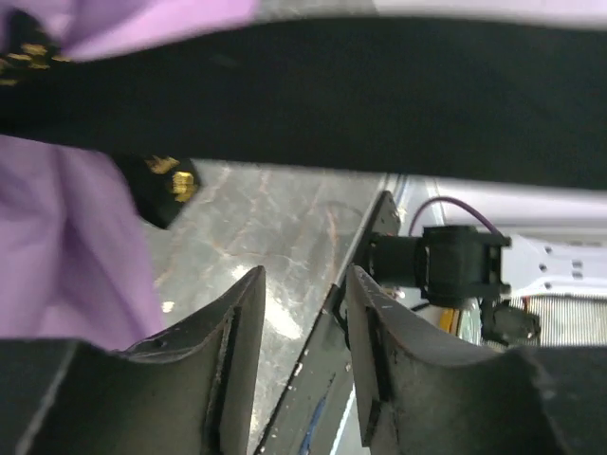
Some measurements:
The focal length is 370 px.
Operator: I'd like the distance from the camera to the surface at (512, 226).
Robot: Around 73.2 centimeters.
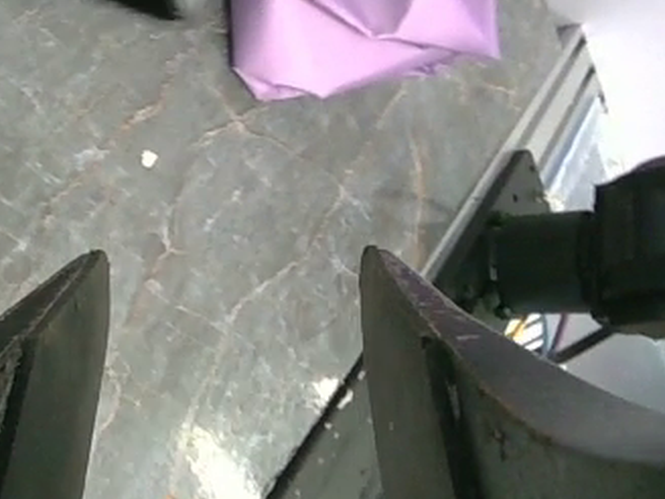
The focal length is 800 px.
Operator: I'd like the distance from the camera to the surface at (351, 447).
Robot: Around 39.6 centimeters.
